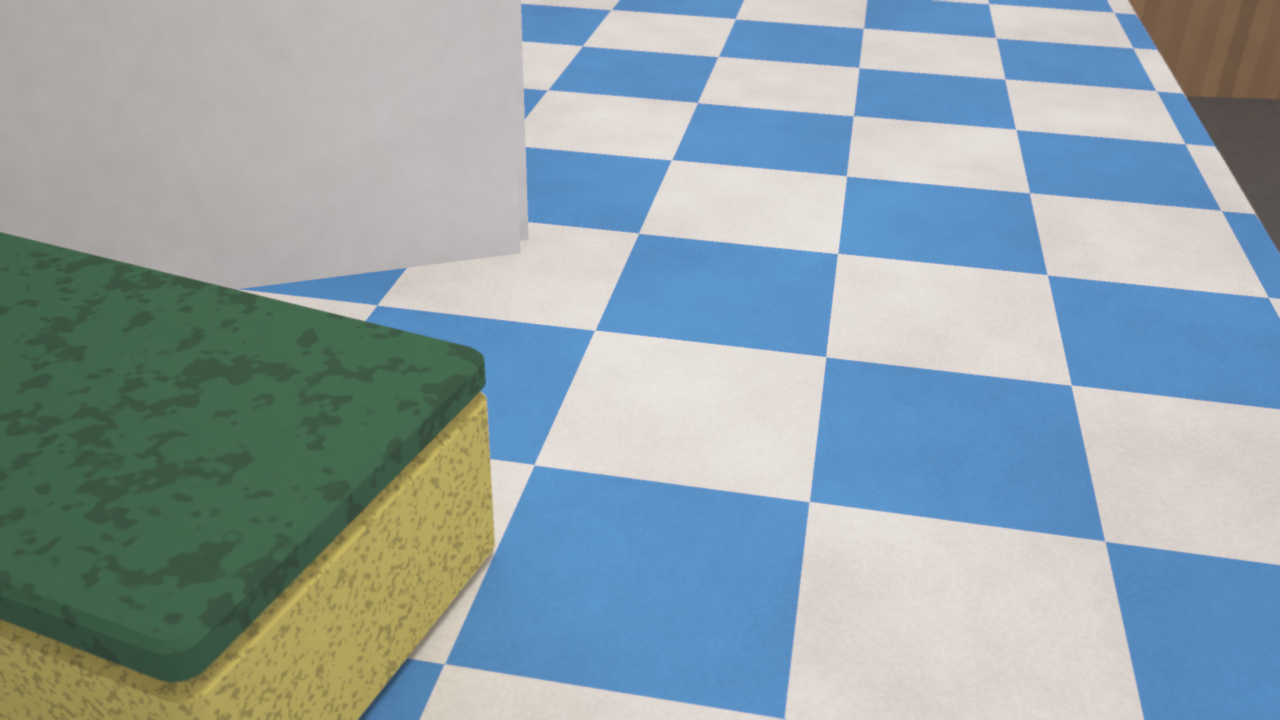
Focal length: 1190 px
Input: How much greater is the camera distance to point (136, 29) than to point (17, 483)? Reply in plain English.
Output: Relative to point (17, 483), point (136, 29) is further back by 8.7 cm.
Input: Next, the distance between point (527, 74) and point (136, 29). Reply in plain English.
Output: Point (527, 74) and point (136, 29) are 17.5 cm apart.
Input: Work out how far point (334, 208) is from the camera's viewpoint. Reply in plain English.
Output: Looking through the camera, point (334, 208) is about 25.9 cm away.
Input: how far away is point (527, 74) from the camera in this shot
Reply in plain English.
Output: The scene depth at point (527, 74) is 39.0 cm.
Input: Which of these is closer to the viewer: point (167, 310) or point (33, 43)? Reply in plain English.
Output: In the depth comparison of point (167, 310) and point (33, 43), the closer one is point (167, 310).
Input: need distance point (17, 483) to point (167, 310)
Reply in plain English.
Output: The estimated distance from point (167, 310) to point (17, 483) is 4.2 cm.
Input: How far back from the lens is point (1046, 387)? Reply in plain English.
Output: The camera is separated from point (1046, 387) by 23.3 cm.
